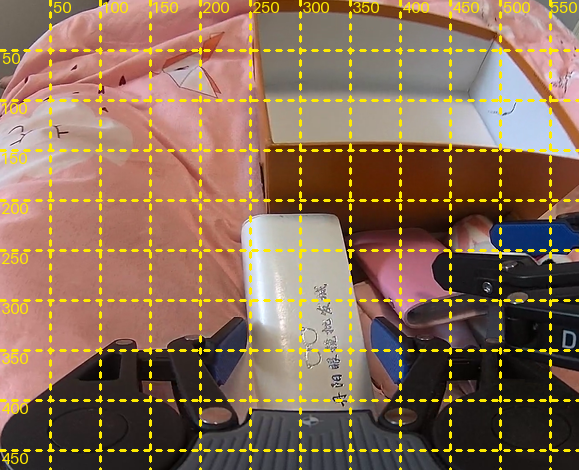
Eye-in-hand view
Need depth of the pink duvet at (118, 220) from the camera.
0.177 meters
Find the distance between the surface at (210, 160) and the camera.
0.285 meters
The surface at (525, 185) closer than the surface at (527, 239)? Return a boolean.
false
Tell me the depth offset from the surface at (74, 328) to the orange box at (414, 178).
0.082 meters
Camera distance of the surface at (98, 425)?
0.049 meters
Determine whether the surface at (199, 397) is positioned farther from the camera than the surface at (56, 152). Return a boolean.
false
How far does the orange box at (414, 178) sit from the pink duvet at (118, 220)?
0.190 meters
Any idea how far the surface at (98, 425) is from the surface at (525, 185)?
0.299 meters
